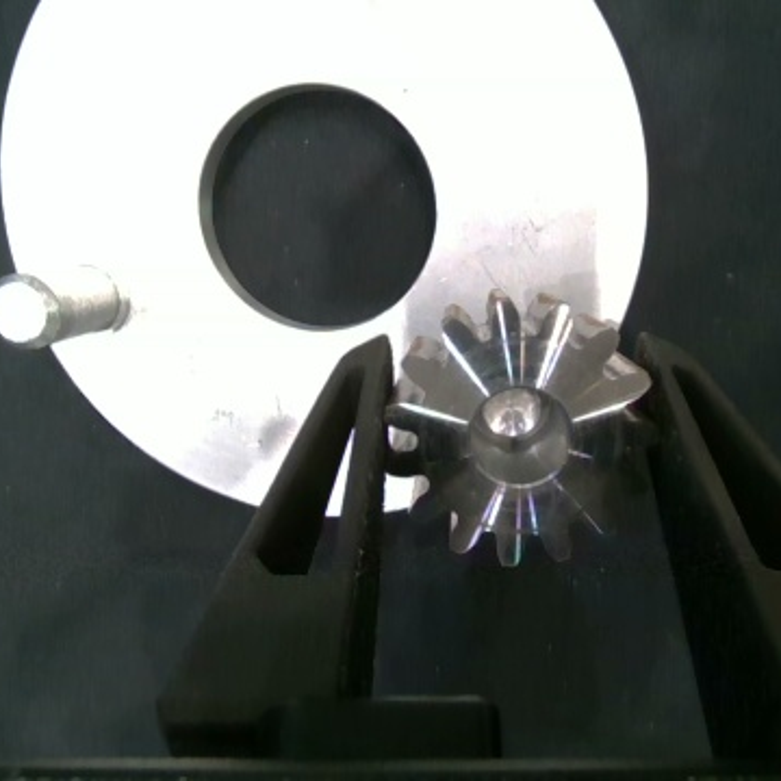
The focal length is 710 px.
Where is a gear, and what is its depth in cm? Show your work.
Location: (519, 389)
Endpoints: (482, 532), (553, 298)
Apparent size = √((553 − 482)² + (532 − 298)²) = 245 px
Actual size ≈ 3.9 cm
Distance = focal length × actual size ÷ apparent size = 710 × 3.9 ÷ 245 = 11.3 cm
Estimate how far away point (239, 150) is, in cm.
15.1
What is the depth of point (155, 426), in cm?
16.0
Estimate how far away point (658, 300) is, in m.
0.152
